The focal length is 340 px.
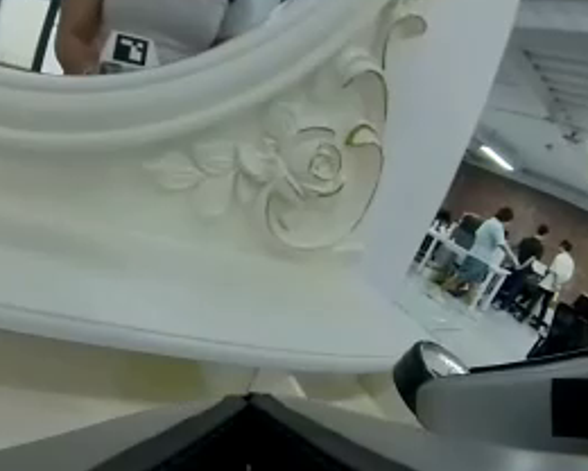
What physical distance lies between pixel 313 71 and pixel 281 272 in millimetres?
171

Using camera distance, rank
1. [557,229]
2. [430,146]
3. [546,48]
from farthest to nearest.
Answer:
1. [557,229]
2. [546,48]
3. [430,146]

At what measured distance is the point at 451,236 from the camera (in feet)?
13.841

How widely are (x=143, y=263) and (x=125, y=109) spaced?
104mm

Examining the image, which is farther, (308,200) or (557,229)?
(557,229)

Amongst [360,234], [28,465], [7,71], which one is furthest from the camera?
[360,234]

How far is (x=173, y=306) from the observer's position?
0.185 meters

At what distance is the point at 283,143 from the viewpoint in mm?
273

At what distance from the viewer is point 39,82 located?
0.166 metres

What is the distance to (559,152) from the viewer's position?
3475 mm

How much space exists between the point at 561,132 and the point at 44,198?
4646 millimetres

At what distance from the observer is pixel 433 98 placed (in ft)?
1.242

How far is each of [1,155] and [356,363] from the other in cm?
27.6

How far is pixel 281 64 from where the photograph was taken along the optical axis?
233 millimetres

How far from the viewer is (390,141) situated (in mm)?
369

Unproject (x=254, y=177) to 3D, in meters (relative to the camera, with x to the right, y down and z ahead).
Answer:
(-0.032, -0.047, 0.276)

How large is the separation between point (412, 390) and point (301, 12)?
9.86 inches

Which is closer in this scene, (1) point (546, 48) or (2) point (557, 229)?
(1) point (546, 48)

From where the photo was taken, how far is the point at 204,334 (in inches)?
6.91

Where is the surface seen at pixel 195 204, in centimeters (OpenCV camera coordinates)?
(-7.8, -2.4, 26.3)

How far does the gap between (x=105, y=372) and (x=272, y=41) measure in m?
0.272

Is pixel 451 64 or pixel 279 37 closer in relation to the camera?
pixel 279 37

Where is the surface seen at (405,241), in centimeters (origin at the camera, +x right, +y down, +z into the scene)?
(15.4, 0.8, 46.6)
